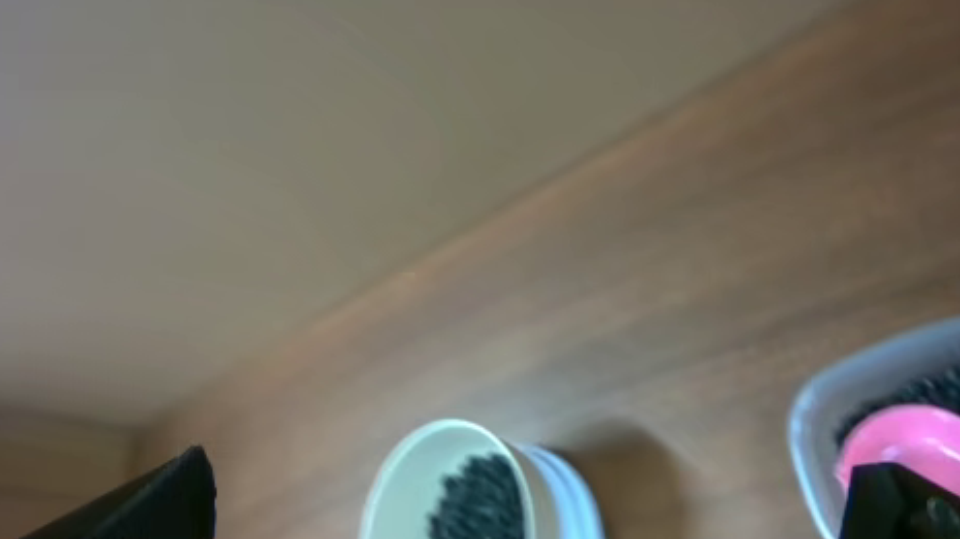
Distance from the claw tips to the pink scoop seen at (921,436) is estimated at 14 in.
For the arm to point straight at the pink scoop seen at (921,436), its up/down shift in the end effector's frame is 7 in down.
